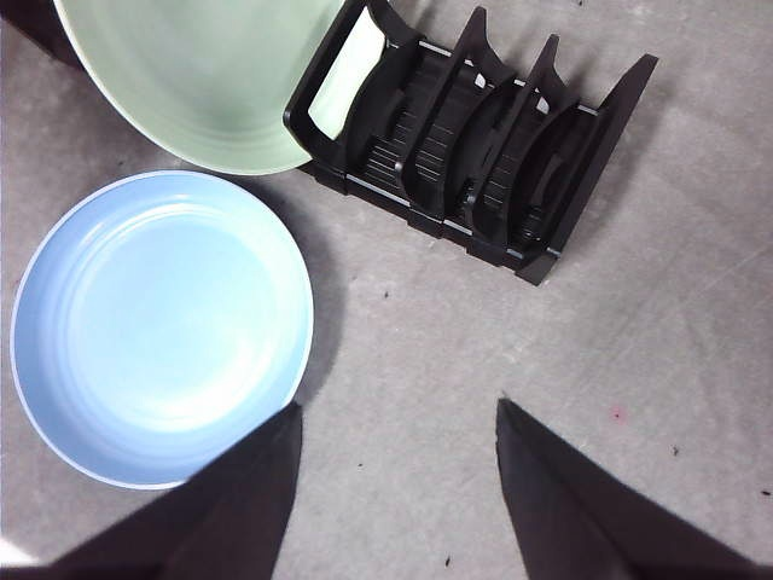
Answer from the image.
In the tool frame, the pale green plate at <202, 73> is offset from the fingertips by 11.2 cm left, 7.4 cm up and 23.4 cm forward.
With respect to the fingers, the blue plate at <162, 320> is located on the left.
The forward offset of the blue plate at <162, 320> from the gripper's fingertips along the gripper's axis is 22.8 cm.
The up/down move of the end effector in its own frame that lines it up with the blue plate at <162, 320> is 8.0 cm down.
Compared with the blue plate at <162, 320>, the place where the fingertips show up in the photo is lower.
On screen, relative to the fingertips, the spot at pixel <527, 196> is higher.
